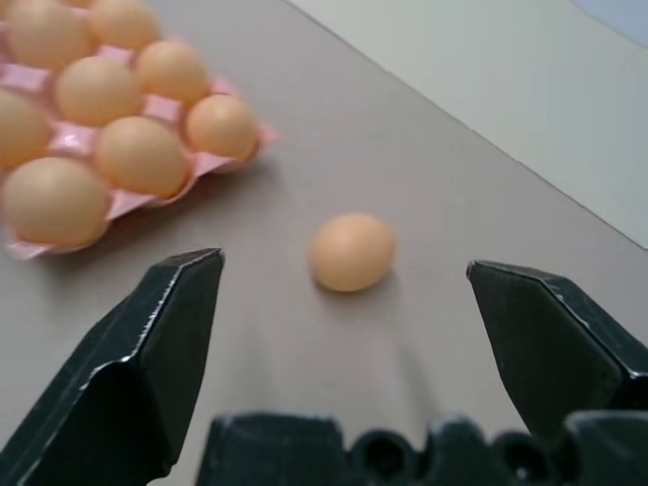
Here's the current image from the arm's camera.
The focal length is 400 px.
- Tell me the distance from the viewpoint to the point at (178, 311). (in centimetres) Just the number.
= 6.9
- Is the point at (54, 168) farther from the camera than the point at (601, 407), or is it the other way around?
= point at (54, 168)
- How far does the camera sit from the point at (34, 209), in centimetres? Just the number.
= 15.9
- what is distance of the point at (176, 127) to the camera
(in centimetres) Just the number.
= 21.7
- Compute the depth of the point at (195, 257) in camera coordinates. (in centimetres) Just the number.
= 8.8
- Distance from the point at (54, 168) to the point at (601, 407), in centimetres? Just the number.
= 19.8
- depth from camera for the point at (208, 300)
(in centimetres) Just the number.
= 8.8
